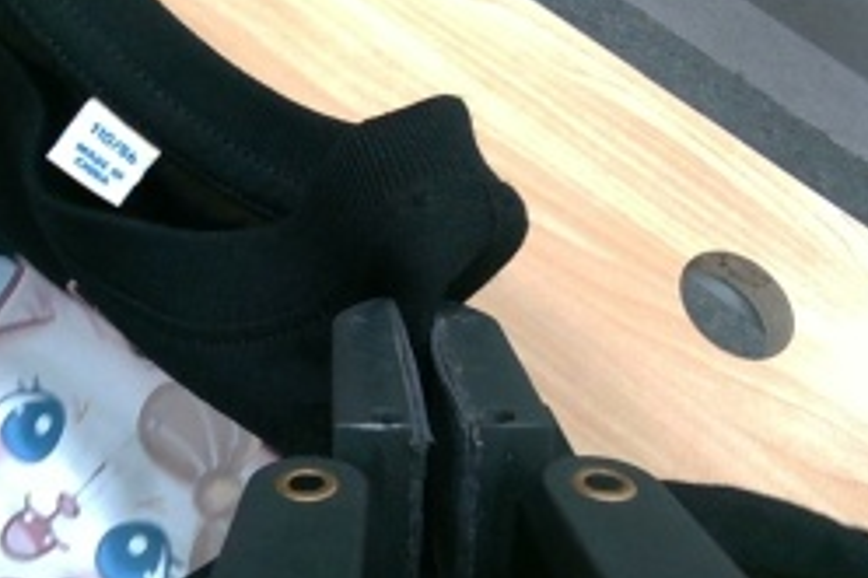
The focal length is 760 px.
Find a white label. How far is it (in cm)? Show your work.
Position in the image: (106, 152)
Endpoints: (70, 127), (139, 181)
Size in pixels = √((139 - 70)² + (181 - 127)²) = 88 px
Physical size ≈ 1.4 cm
Distance from the camera = focal length × physical size / size in pixels = 760 × 1.4 / 88 = 12.1 cm
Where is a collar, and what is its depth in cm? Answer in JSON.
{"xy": [407, 148], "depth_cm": 9.8}
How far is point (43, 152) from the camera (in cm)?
12.4
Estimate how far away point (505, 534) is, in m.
0.08
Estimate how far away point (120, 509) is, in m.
0.23
